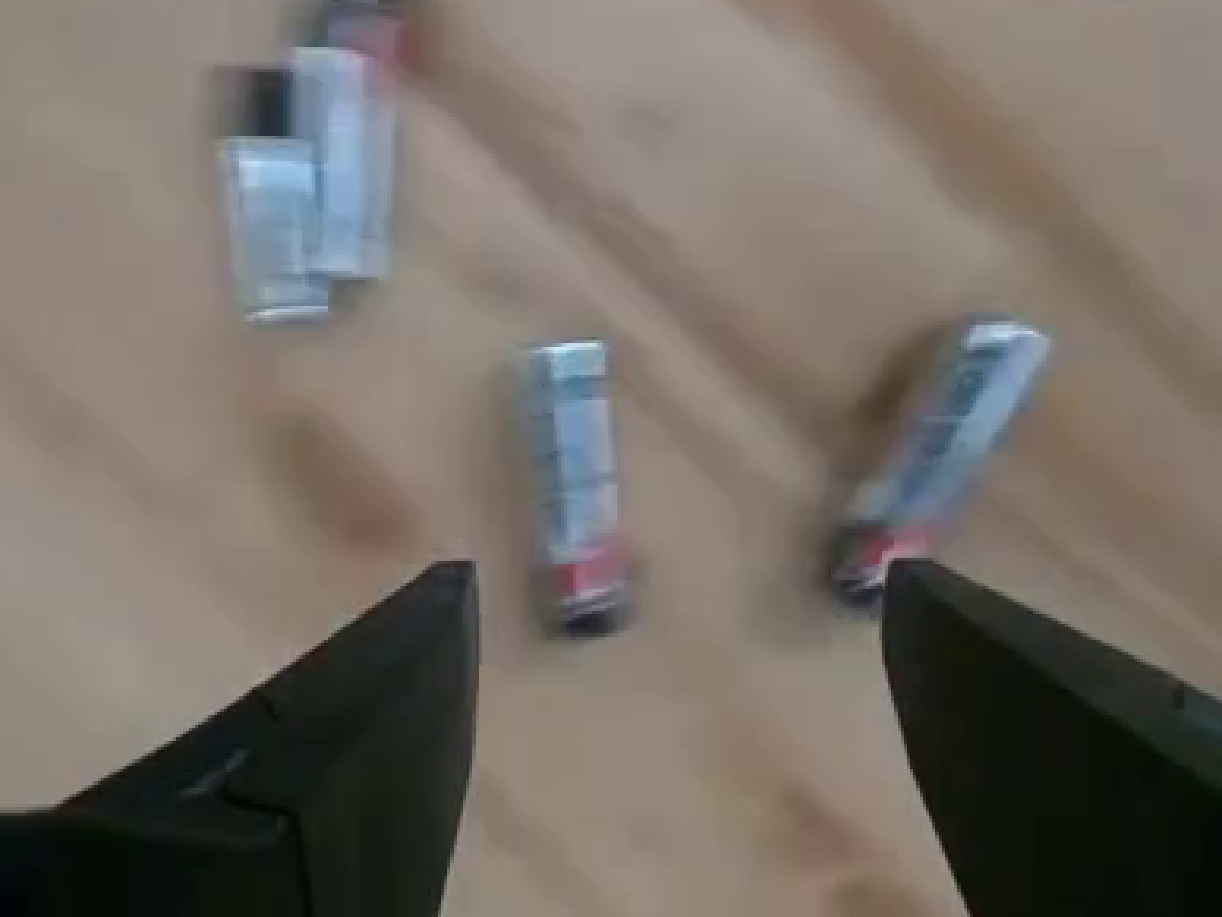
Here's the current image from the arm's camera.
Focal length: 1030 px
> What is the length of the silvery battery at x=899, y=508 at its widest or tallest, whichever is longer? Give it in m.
around 0.052 metres
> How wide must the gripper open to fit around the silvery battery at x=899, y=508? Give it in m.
around 0.013 metres
